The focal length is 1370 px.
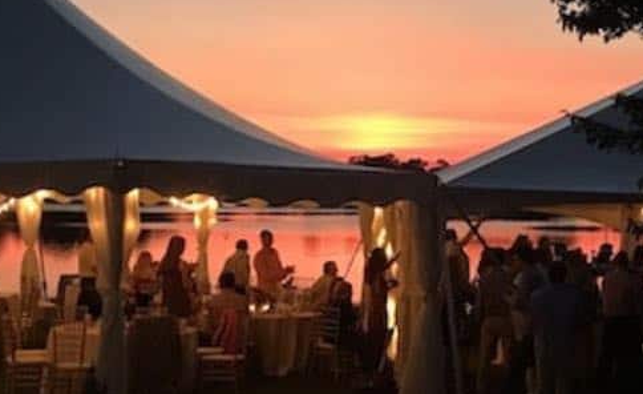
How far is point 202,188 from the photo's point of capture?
1089cm

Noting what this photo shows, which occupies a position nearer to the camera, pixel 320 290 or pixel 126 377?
pixel 126 377

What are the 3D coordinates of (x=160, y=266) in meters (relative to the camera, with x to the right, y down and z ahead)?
(-1.73, 0.75, 14.71)

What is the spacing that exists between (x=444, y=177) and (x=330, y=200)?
3292 millimetres

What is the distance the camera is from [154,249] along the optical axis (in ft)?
167

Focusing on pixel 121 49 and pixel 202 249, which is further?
pixel 202 249

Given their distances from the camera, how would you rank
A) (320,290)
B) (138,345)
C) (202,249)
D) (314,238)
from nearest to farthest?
(138,345) < (320,290) < (202,249) < (314,238)

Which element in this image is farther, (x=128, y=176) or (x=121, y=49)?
(x=121, y=49)

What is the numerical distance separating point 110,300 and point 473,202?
4.12 meters

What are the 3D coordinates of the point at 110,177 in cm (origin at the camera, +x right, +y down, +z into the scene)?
(-162, -15, 1052)

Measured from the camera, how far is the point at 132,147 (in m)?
10.8

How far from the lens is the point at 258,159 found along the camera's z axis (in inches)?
452

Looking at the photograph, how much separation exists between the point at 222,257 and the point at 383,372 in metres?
31.5

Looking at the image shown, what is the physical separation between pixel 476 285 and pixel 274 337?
2.23 m

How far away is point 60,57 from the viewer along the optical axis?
12.1 m

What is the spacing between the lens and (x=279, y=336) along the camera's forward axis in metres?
14.8

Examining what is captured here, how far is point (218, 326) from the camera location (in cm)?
1420

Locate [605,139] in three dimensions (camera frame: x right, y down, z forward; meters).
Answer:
(2.31, -0.47, 11.17)

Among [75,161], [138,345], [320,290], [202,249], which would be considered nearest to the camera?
[75,161]

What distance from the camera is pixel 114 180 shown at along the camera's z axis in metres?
10.5

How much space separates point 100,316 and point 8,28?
8.91 feet

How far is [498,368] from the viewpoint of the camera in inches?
564

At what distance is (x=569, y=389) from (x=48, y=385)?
4.60 m
